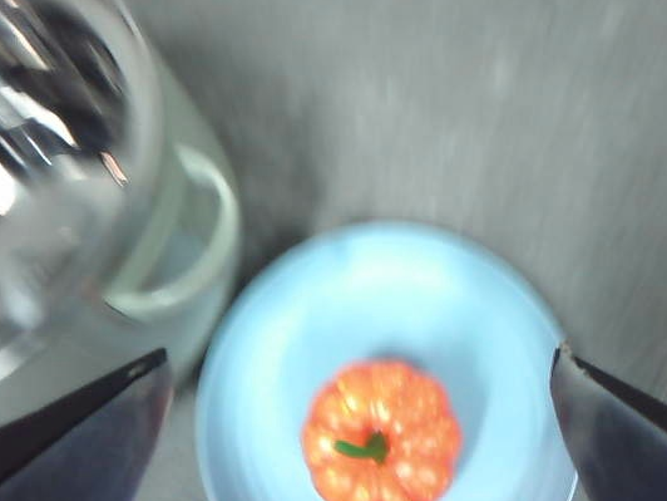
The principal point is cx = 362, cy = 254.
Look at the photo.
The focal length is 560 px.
- Along the camera's axes (x right, y down, z forward), how many cm is the lid from the gripper's fingertips in x, in y, and in z? Make each value positive if it lies on that axis's positive side of the fingertips.
= (-18.8, -9.6, 21.5)
- from the fingertips to the pumpkin, what's the x, y, z offset in cm? axes are x right, y down, z forward.
= (0.9, 5.5, 12.2)
